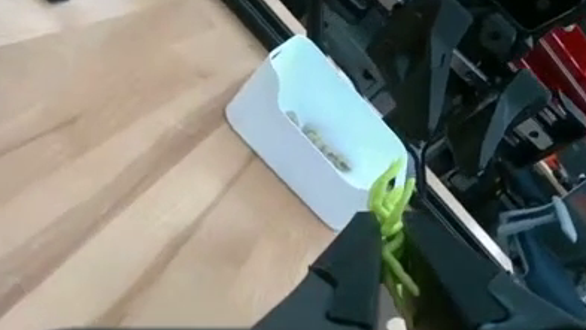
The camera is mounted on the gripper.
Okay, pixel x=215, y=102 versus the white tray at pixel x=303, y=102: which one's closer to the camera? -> The nearer one is pixel x=215, y=102.
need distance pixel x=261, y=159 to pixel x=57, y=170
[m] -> The distance is about 0.210m.
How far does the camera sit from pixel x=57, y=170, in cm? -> I'd say 33.4cm.
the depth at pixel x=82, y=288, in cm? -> I'd say 30.2cm.
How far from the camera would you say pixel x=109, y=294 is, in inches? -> That's 12.2in.
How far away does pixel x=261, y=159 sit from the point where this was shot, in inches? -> Depth: 19.8in.
